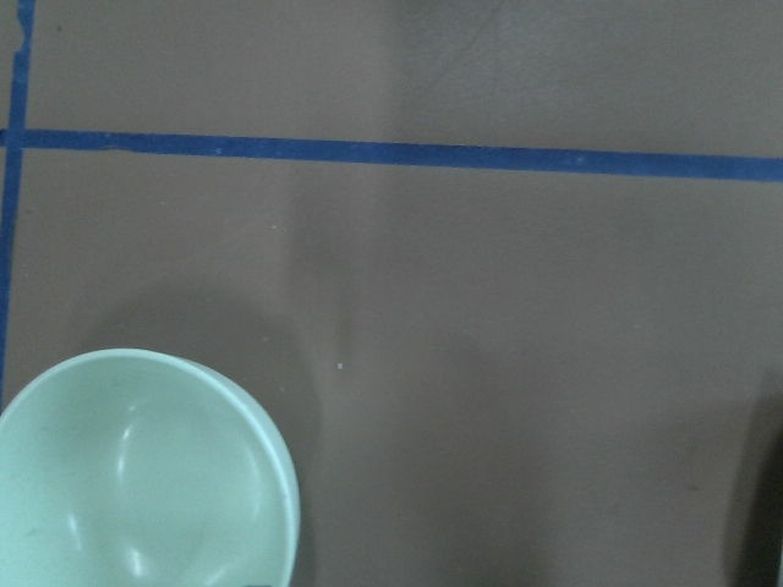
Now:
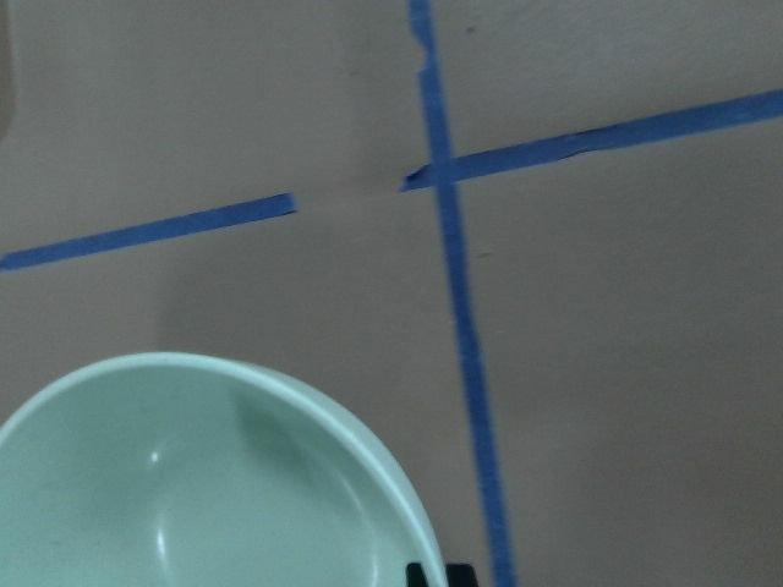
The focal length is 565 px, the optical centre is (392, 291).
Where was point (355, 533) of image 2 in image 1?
out of view
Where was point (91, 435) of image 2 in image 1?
out of view
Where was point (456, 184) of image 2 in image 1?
[23, 150]
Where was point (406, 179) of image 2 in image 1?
out of view
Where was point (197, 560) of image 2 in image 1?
out of view
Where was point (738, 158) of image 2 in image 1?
[209, 181]
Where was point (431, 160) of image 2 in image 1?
[7, 126]
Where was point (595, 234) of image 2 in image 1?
[107, 214]
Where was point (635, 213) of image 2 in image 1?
[136, 205]
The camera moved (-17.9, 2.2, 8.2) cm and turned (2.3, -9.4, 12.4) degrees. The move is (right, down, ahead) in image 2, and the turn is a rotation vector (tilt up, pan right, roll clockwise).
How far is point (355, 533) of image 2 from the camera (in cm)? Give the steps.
In image 1: out of view, so can't triangulate
Depth ≈ 19.9 cm
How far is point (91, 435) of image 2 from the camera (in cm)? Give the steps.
In image 1: out of view, so can't triangulate
Depth ≈ 18.5 cm
